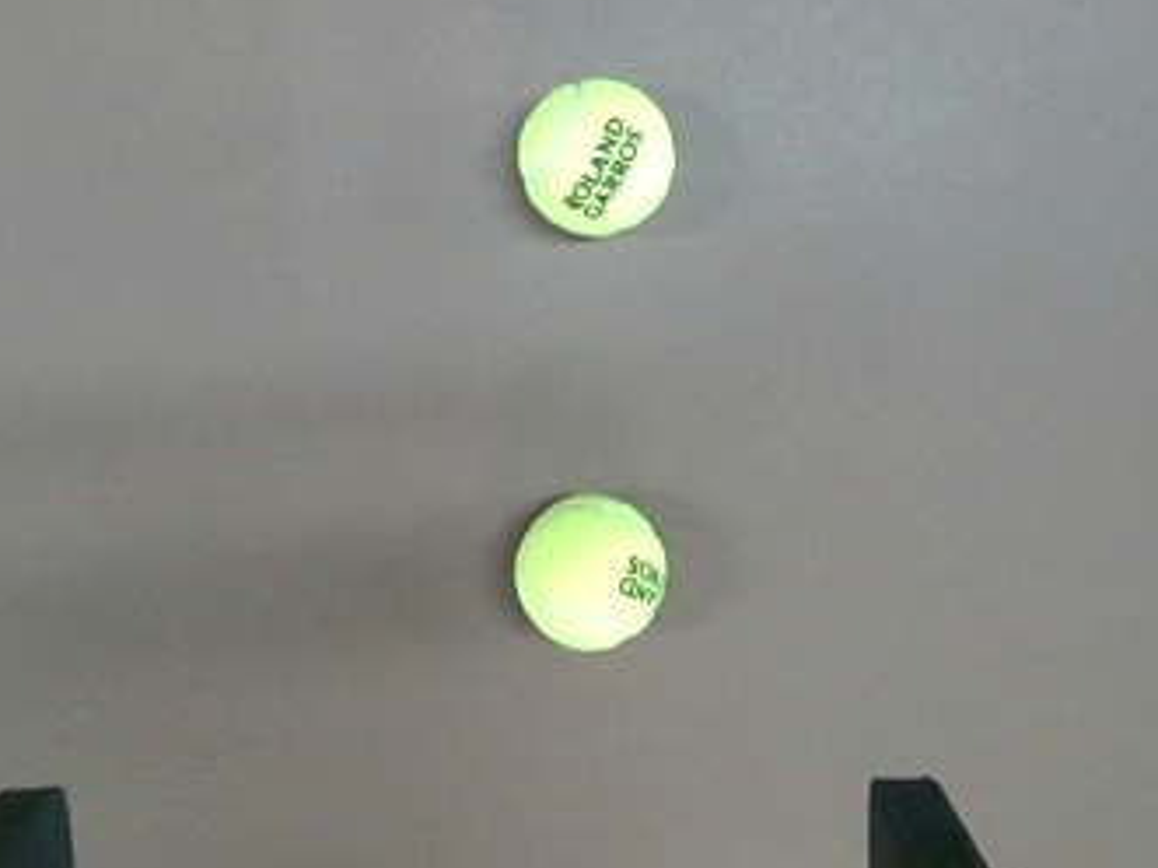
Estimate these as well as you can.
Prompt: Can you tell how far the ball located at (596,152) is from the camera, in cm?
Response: 56.9 centimeters

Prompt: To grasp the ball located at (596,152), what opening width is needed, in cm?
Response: 6.6 centimeters

